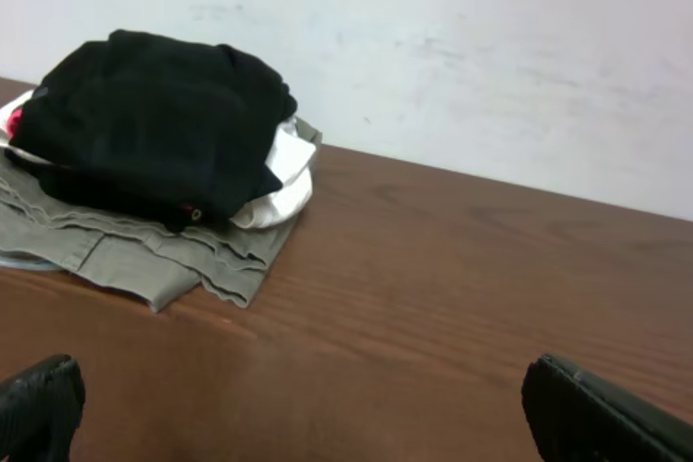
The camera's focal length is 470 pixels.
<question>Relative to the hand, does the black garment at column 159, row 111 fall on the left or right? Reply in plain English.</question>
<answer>Relative to the gripper, the black garment at column 159, row 111 is on the left.</answer>
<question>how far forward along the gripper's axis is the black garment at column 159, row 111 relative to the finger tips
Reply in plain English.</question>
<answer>Looking down the gripper's axis, the fingertips are behind the black garment at column 159, row 111 by 27.6 cm.</answer>
